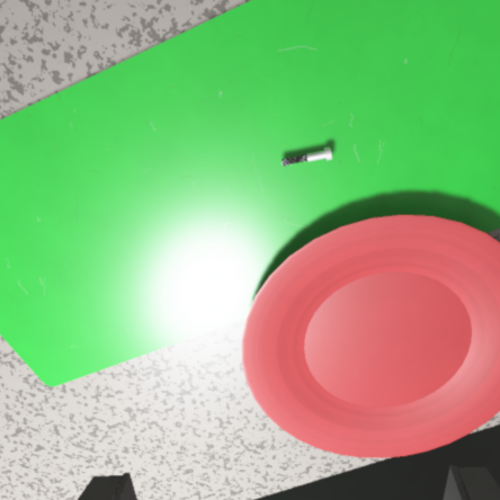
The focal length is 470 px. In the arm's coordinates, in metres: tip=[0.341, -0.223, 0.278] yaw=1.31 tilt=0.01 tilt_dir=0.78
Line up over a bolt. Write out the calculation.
Bolt: at (309, 157)
Where the gripper would land: (291, 151)
Error right in the picture ~ 0.013 m
Error up in the picture ~ -0.002 m
Picture right, in the arm's axes = (cos(yaw), sin(yaw)) = (cos(1.31), sin(1.31)) = (0.258, 0.966)
Picture up, in the arm's axes = (-sin(yaw), cos(yaw)) = (-0.966, 0.258)
Move = error right * picture right + error up * picture up = 0.013 * (0.258, 0.966) + (-0.002) * (-0.966, 0.258) = (0.005, 0.012) m
Target = tip + move = (0.341, -0.223) + (0.005, 0.012) = (0.346, -0.211) m
Length of the move = sqrt(0.005**2 + 0.012**2) = 0.013 m
Lined up before the move (within 0.02 m)? 0.013 < 0.02, so yes
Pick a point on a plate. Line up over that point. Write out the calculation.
Plate: at (391, 336)
Where the gripper would land: (291, 151)
Error right in the picture ~ 0.088 m
Error up in the picture ~ -0.166 m
Picture right, in the arm's axes = (cos(yaw), sin(yaw)) = (cos(1.31), sin(1.31)) = (0.258, 0.966)
Picture up, in the arm's axes = (-sin(yaw), cos(yaw)) = (-0.966, 0.258)
Move = error right * picture right + error up * picture up = 0.088 * (0.258, 0.966) + (-0.166) * (-0.966, 0.258) = (0.183, 0.042) m
Target = tip + move = (0.341, -0.223) + (0.183, 0.042) = (0.524, -0.181) m
Length of the move = sqrt(0.183**2 + 0.042**2) = 0.188 m
Lined up before the move (within 0.02 m)? 0.188 >= 0.02, so no
